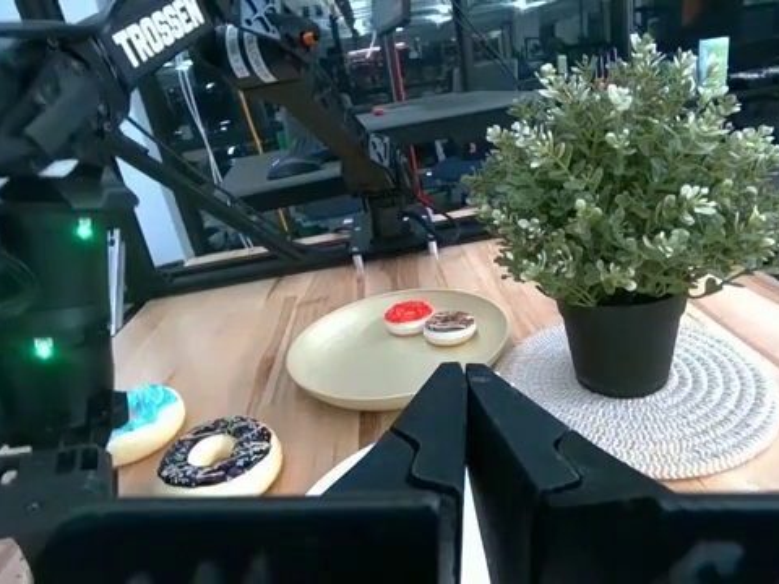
[request] gripper to the dark chocolate donut located at (223, 458): go left or go right?
[reply] left
[request] Along the approach axis only, how far from the fingertips to the dark chocolate donut located at (223, 458) (millimetres)?
[reply] around 191 mm
